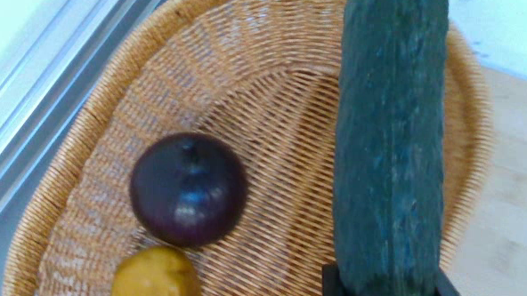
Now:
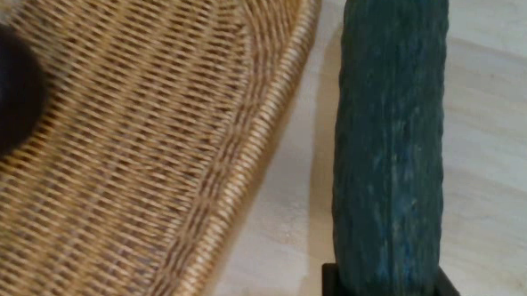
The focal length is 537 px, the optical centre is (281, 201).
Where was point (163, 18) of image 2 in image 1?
[331, 128]
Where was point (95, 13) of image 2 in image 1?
[274, 121]
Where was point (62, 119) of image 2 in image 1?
[253, 208]
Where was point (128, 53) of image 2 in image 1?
[304, 157]
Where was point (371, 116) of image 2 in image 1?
moved
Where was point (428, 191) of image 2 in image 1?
moved
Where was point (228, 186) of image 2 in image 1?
hidden
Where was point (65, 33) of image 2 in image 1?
[250, 136]
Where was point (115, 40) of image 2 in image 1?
[292, 145]
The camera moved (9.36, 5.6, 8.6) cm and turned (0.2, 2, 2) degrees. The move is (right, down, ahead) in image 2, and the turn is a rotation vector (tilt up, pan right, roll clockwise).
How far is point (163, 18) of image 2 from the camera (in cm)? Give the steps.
In image 1: (331, 128)
Lens distortion: small
With the camera's turn undone = (331, 128) rotated by (-0.2, -2, -2) degrees = (310, 129)
Disparity in x = 310 − 163 = 147 px
Pixels from centre = 310 − 281 = 29 px
Depth = (focal length × move right − pixels from centre × move ahead) ÷ disparity = (537 × 9.36 − 29 × 8.6) ÷ 147 = (5026.32 − 249.4) ÷ 147 = 4776.92 ÷ 147 = 32.5 cm
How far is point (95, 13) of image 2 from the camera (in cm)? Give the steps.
In image 1: (274, 121)
Lens distortion: small
With the camera's turn undone = (274, 121) rotated by (-0.2, -2, -2) degrees = (252, 123)
Disparity in x = 252 − 95 = 157 px
Pixels from centre = 252 − 281 = -29 px
Depth = (focal length × move right − pixels from centre × move ahead) ÷ disparity = (537 × 9.36 − (-29) × 8.6) ÷ 157 = (5026.32 − (-249.4)) ÷ 157 = 5275.72 ÷ 157 = 33.6 cm
